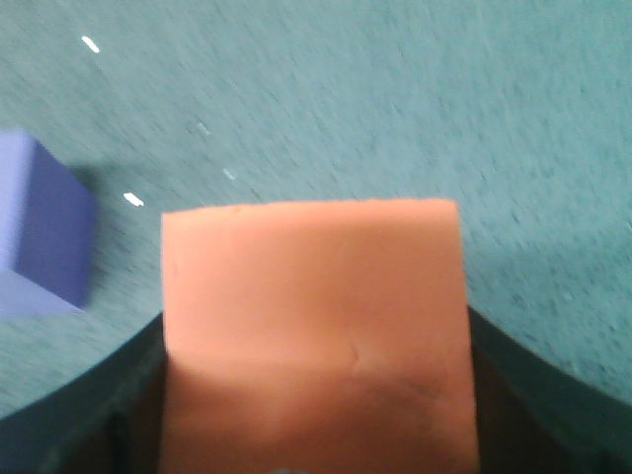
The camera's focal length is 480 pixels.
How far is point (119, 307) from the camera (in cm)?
23.2
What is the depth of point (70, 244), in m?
0.222
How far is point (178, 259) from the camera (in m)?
0.090
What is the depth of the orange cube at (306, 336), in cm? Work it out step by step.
Physical size: about 5.5 cm
Endpoints: (165, 336), (469, 336)
Size in the image = 469 - 165 = 304 px
Distance = focal length * physical size / size in the image = 480 * 5.5 / 304 = 8.7 cm
